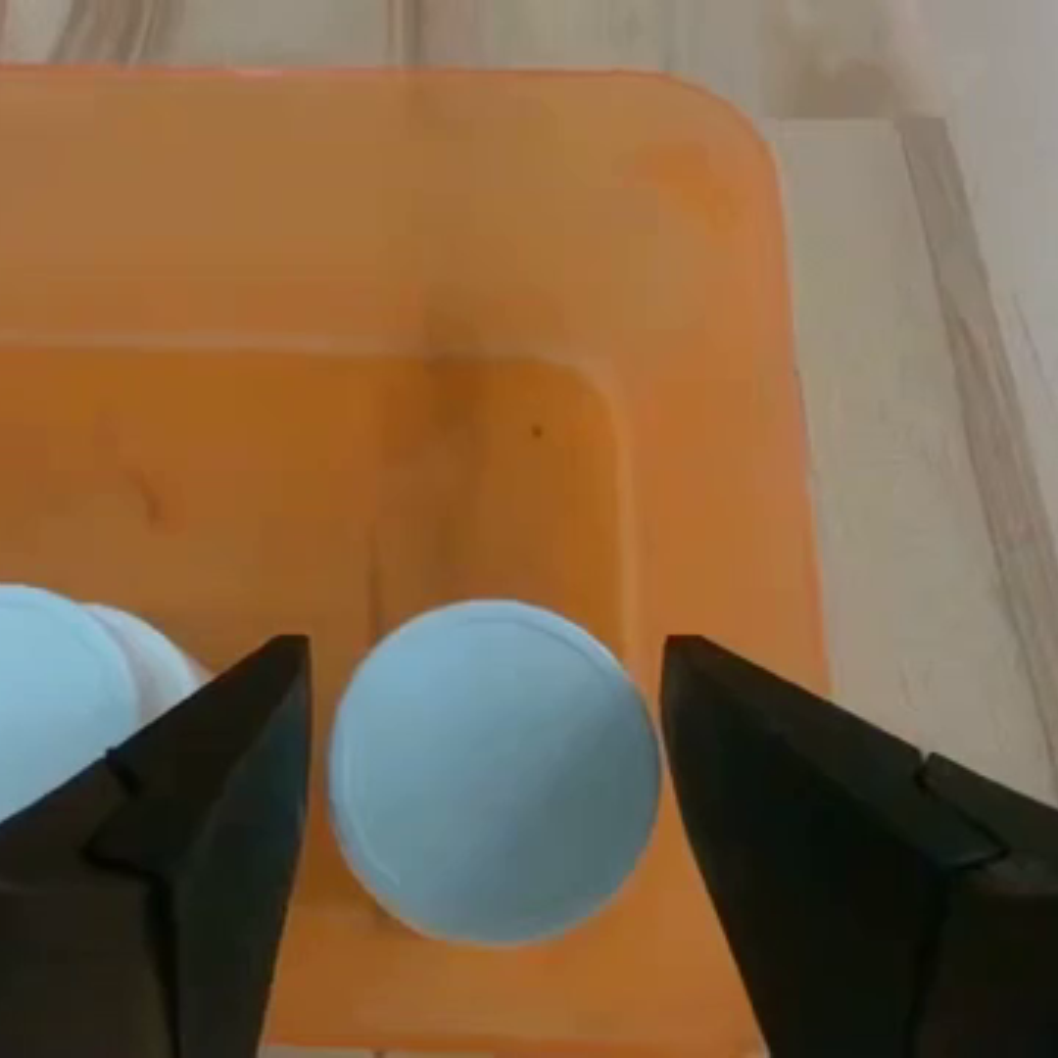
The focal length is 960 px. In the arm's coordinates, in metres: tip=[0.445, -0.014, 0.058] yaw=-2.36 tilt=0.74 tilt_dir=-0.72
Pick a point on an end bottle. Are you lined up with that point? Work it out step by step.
End bottle: at (492, 768)
Where the gripper would land if lowered vertically: (508, 690)
Offset right in the image ≈ -0.002 m
Offset up in the image ≈ -0.011 m
Image right, in the arm's axes = (cos(yaw), sin(yaw)) = (cos(-2.36), sin(-2.36)) = (-0.710, -0.704)
Image up, in the arm's axes = (-sin(yaw), cos(yaw)) = (0.704, -0.710)
Move = offset right × image right + offset up × image up = -0.002 × (-0.710, -0.704) + (-0.011) × (0.704, -0.710) = (-0.006, 0.009) m
New position = tip + move = (0.445, -0.014) + (-0.006, 0.009) = (0.439, -0.005) m
Distance to move = √((-0.006)² + 0.009²) = 0.011 m
Lined up (within 0.02 m)? 0.011 < 0.02, so yes
